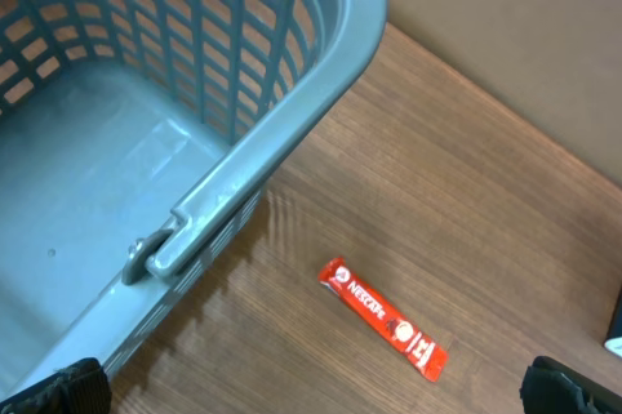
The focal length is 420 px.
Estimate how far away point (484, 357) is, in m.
0.433
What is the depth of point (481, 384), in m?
0.426
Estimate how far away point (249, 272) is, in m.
0.419
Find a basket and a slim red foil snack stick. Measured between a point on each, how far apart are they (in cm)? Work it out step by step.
Basket: pixel (109, 115), depth ≈ 40.4 cm
Slim red foil snack stick: pixel (361, 298), depth ≈ 42.1 cm
Difference across the image ≈ 30.5 cm
Depth difference = 42.1 - 40.4 = 1.7 cm
Total distance = √(difference across the image² + depth difference²) = √(30.5² + 1.7²) = 30.5 cm
